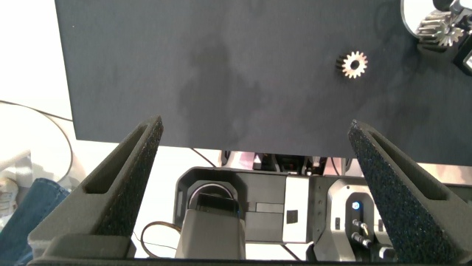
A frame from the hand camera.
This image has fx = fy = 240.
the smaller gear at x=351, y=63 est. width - 43mm
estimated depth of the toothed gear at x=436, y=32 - 366mm
